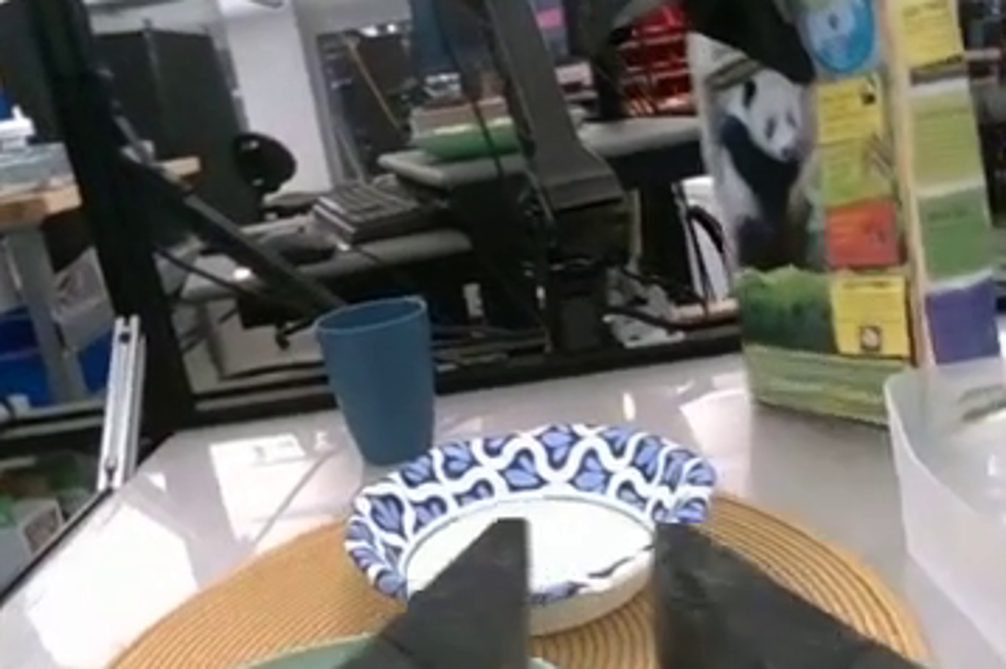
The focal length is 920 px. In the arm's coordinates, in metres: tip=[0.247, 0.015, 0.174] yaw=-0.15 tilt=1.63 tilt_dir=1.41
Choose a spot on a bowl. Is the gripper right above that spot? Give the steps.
Bowl: pixel (599, 482)
Where the gripper would land: below the picture
Offset right in the picture ≈ 0.012 m
Offset up in the picture ≈ 0.366 m
Picture right, in the arm's axes = (cos(yaw), sin(yaw)) = (cos(-0.15), sin(-0.15)) = (0.989, -0.149)
Picture up, in the arm's axes = (-sin(yaw), cos(yaw)) = (0.149, 0.989)
Move = offset right · picture right + offset up · picture up = 0.012 · (0.989, -0.149) + 0.366 · (0.149, 0.989) = (0.066, 0.360) m
Goal = tip + move = (0.247, 0.015) + (0.066, 0.360) = (0.313, 0.375) m
Distance to move = √(0.066² + 0.360²) = 0.366 m
Lined up (within 0.02 m)? 0.366 ≥ 0.02, so no
